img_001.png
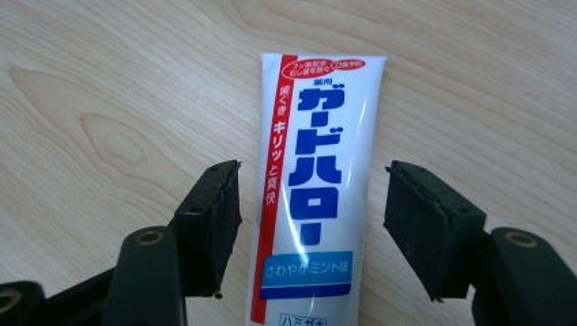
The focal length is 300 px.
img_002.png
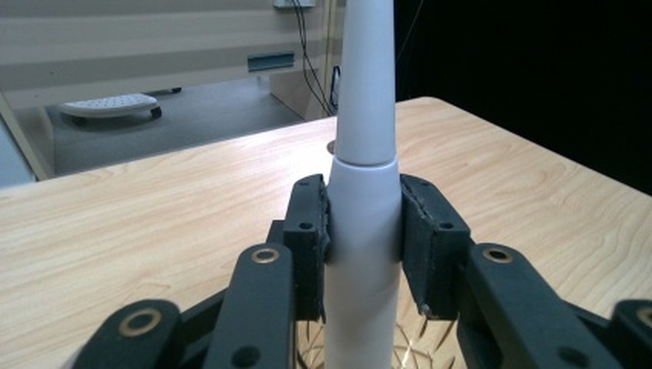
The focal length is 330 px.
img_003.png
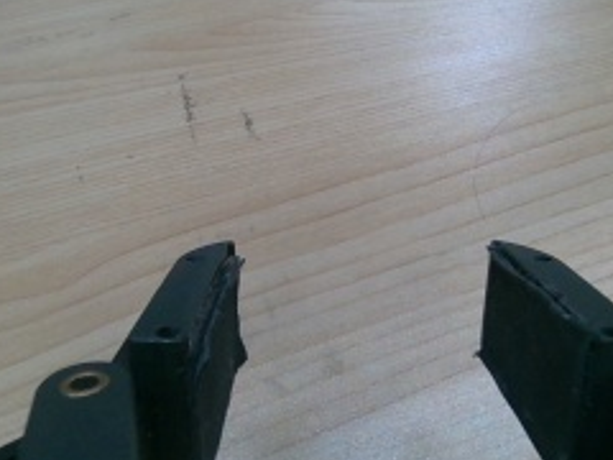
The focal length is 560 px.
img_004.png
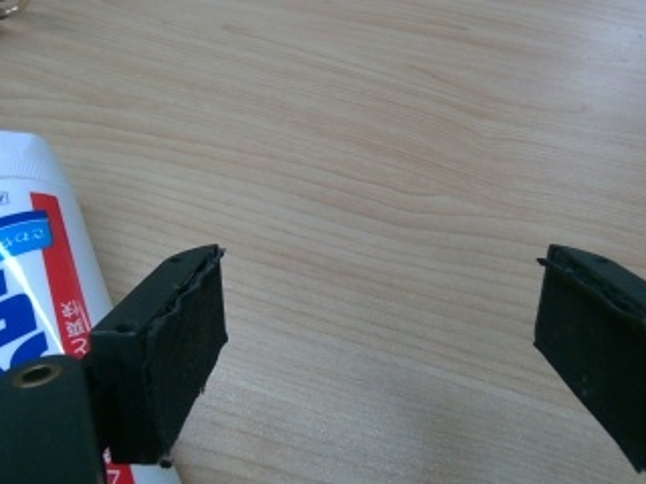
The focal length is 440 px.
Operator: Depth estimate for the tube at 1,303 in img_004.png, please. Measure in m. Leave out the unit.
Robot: 0.117
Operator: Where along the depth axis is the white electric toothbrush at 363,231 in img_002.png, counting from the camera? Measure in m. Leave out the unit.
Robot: 0.093
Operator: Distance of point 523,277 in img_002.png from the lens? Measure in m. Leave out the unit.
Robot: 0.063
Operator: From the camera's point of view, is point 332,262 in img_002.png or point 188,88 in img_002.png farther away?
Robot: point 188,88 in img_002.png
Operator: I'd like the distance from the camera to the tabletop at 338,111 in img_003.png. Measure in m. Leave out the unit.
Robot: 0.212
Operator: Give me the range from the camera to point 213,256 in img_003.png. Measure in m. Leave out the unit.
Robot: 0.100
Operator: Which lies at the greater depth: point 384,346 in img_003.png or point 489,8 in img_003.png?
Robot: point 489,8 in img_003.png
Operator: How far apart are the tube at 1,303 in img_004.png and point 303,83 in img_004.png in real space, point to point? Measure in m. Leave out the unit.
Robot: 0.170
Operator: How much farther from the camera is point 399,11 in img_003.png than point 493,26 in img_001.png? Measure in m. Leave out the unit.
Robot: 0.094
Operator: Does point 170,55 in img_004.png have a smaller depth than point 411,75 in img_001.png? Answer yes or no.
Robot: No
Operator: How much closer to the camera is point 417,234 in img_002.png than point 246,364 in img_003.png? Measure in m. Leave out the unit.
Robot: 0.066
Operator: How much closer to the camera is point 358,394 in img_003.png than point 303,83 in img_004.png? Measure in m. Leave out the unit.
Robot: 0.089
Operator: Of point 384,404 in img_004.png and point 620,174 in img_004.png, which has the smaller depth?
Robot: point 384,404 in img_004.png
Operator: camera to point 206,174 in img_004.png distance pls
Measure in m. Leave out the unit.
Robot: 0.191
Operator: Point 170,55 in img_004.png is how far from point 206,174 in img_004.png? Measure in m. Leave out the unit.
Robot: 0.100
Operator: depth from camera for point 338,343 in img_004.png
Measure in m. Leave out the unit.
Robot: 0.145
